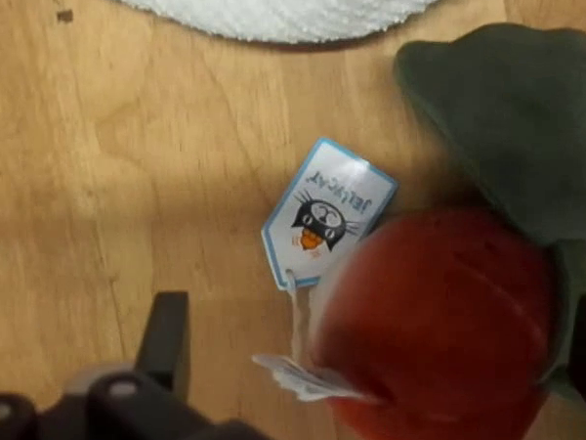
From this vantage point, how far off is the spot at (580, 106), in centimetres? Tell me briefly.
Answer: Measured from the camera, the spot at (580, 106) is 21.0cm away.
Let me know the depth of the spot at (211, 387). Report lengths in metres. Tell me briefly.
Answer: From the lens, the spot at (211, 387) is about 0.269m away.
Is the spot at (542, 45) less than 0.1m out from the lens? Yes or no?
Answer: no
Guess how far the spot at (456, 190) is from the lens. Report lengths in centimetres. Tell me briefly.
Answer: The spot at (456, 190) lies at roughly 25.0cm from the camera.
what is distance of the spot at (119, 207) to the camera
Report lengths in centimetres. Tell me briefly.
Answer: The estimated depth of the spot at (119, 207) from the camera is 26.1cm.
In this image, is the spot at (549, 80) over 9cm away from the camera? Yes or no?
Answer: yes
